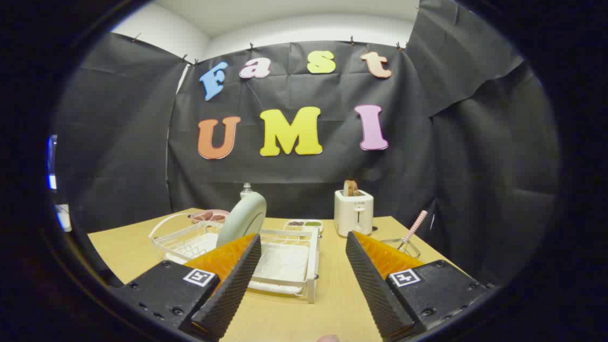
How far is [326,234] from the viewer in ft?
2.014

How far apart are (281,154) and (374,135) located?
1.780 feet

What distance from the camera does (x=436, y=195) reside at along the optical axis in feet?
2.787

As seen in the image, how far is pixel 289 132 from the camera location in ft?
3.114

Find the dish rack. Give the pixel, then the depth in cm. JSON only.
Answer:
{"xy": [286, 263], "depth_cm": 37.2}

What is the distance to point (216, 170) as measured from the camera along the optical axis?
0.956 meters

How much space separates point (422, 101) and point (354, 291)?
3.982 ft

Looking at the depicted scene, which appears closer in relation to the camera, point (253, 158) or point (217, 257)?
point (217, 257)

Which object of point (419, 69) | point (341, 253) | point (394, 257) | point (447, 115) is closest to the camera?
point (394, 257)

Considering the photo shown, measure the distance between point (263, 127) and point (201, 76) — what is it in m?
0.781

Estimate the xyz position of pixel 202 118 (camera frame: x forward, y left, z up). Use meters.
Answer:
(0.956, 0.676, 0.399)

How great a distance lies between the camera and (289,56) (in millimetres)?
944

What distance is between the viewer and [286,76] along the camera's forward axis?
3.113ft

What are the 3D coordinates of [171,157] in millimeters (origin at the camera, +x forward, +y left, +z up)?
(939, 925, 103)

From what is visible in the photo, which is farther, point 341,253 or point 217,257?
point 341,253

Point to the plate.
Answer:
[242, 217]

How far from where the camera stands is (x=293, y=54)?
3.097 feet

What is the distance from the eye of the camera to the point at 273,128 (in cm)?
95.2

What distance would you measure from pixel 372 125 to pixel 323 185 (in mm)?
490
